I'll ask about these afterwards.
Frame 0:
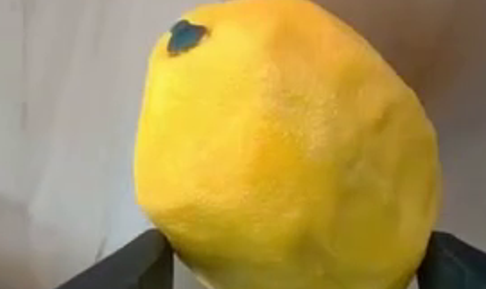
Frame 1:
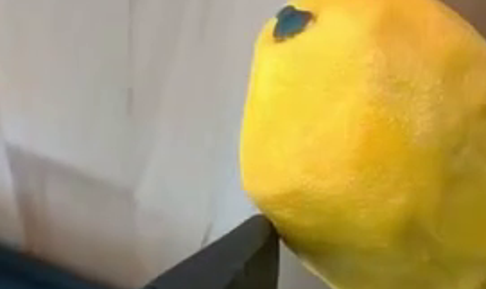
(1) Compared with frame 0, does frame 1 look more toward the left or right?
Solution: left
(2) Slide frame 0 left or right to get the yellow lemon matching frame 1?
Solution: right
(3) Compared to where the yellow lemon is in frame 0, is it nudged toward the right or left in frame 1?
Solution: right
